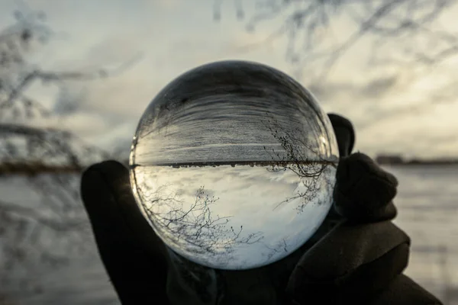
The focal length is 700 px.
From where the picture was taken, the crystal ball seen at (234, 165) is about 10.2 inches away.
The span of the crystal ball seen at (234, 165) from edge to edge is 3.1 inches.
